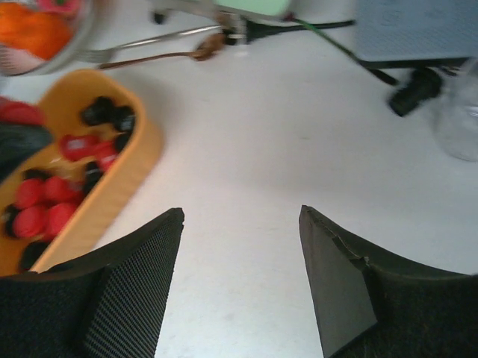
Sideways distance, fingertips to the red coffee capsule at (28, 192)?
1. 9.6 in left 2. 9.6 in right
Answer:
1. 9.6 in left
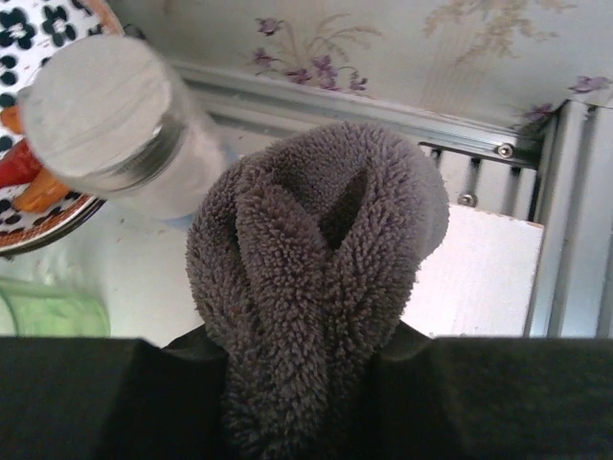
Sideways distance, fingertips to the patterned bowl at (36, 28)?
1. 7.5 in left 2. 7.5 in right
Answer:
1. 7.5 in left
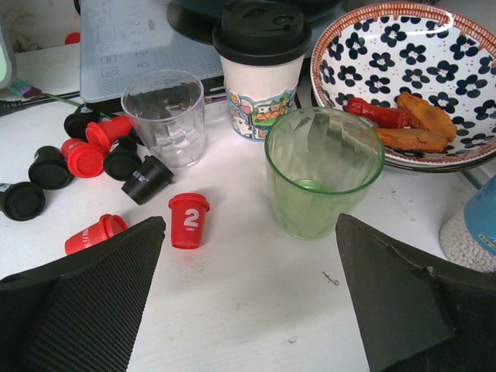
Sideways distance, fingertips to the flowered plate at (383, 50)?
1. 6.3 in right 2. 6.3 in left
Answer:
1. 6.3 in right
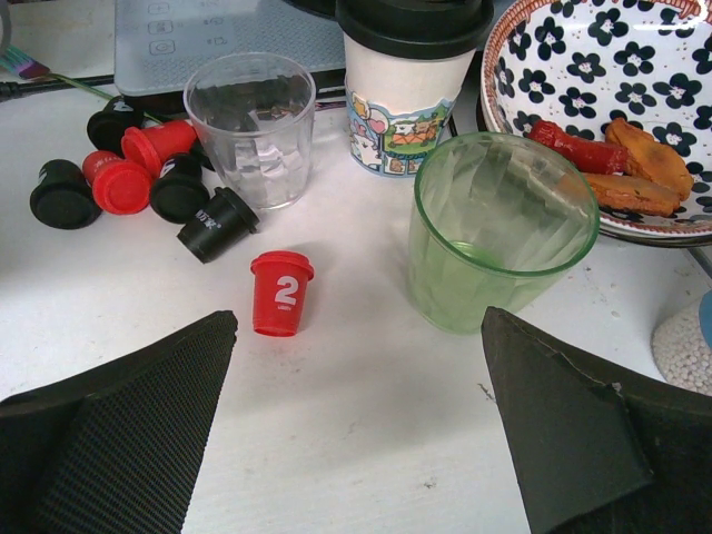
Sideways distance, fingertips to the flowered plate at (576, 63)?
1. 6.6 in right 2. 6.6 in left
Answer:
1. 6.6 in right
